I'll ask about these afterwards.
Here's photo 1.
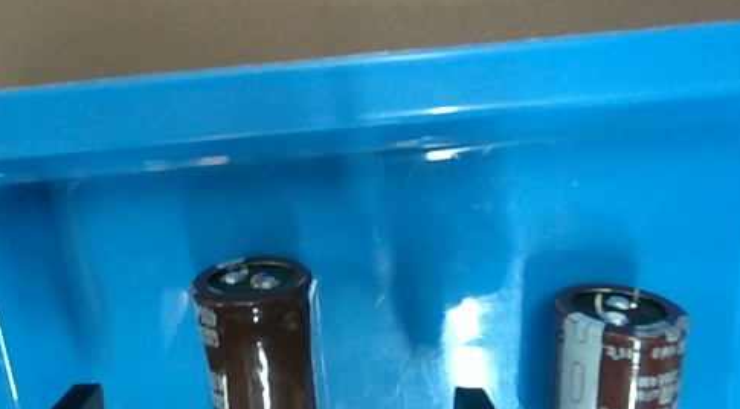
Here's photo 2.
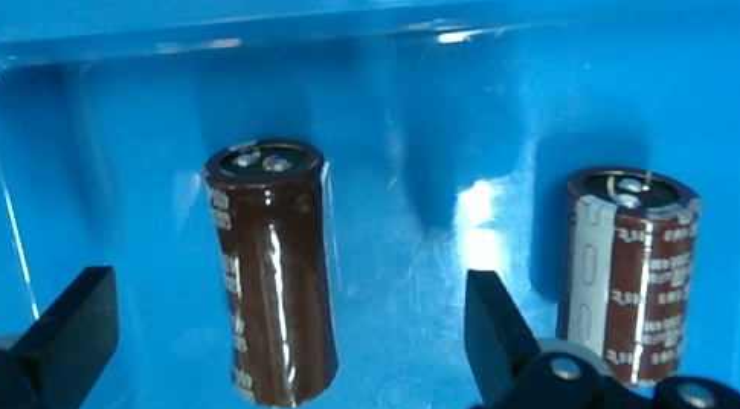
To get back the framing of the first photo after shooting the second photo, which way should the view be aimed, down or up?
up

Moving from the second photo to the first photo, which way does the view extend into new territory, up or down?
up

